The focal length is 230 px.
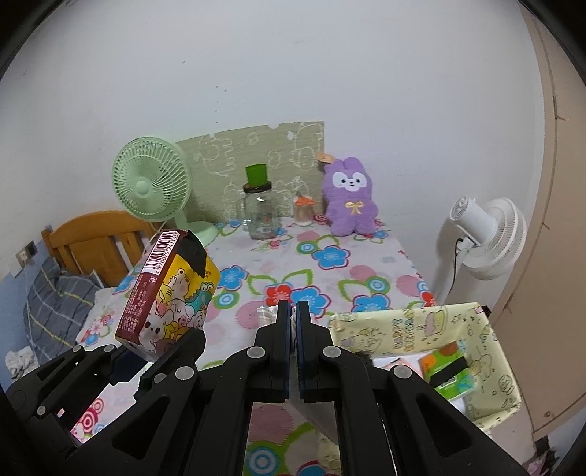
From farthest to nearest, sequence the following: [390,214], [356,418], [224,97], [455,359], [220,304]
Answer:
[390,214] → [224,97] → [220,304] → [455,359] → [356,418]

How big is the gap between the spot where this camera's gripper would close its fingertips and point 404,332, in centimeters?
17.4

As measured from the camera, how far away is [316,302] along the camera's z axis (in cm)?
38.1

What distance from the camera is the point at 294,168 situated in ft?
2.06

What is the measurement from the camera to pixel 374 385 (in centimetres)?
6.4

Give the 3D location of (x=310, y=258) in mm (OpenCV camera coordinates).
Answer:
(43, 16, 495)

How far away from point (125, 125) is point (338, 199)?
73.7cm

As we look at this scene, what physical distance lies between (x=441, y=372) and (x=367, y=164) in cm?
57.9

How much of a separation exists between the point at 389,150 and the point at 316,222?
1.043 ft

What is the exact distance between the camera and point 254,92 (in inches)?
19.85

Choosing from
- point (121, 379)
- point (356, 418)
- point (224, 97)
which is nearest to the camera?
point (356, 418)

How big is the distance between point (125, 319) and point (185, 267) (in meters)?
0.05

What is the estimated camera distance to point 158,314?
0.10m

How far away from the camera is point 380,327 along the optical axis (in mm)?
226

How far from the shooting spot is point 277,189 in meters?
0.66

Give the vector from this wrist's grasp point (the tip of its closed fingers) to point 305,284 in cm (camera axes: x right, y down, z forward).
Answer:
(2.6, 2.7, 29.3)

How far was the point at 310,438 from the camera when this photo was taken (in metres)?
0.19

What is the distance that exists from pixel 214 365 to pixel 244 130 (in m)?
0.58

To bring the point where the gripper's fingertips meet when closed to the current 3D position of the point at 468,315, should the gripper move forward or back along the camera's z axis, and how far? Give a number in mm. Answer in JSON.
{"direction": "forward", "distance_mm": 80}

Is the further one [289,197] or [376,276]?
[289,197]

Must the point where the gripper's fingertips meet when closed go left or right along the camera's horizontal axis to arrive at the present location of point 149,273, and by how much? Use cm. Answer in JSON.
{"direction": "left", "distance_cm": 7.6}

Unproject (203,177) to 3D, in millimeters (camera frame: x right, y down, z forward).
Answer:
(-271, -227, 638)

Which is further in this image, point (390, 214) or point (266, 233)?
point (390, 214)

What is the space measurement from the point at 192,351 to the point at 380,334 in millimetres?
202

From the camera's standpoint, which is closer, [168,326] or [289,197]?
[168,326]

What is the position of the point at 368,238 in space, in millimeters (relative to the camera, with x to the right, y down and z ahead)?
(195, -31, 544)

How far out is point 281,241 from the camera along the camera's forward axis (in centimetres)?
56.6
